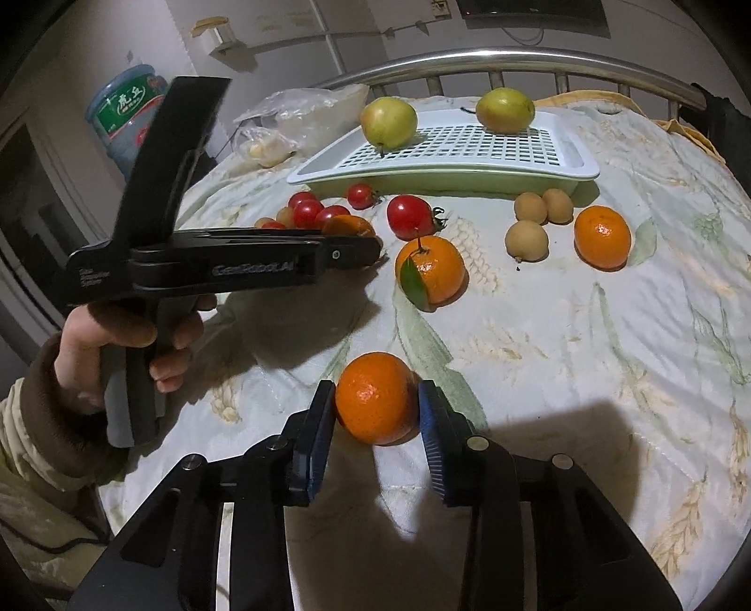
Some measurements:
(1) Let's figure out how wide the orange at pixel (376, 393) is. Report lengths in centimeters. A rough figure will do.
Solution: 3 cm.
